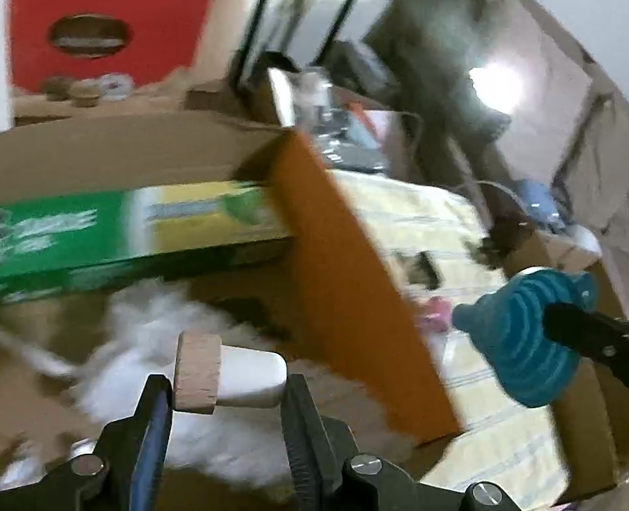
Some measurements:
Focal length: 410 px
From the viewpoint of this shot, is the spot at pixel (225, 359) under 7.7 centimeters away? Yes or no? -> No
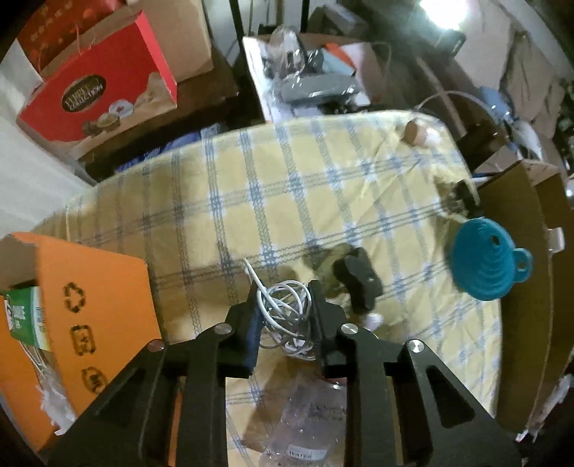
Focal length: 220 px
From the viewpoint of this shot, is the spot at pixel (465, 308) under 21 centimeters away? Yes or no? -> Yes
